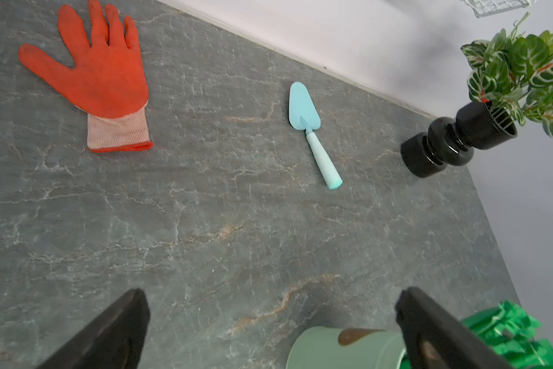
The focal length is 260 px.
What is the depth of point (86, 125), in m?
0.32
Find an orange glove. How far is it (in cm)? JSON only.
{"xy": [105, 85], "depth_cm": 34.5}
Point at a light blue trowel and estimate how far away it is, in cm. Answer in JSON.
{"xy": [301, 110], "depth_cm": 49.4}
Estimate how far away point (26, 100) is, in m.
0.30
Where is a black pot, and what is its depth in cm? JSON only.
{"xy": [436, 149], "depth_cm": 54.1}
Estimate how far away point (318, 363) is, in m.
0.27
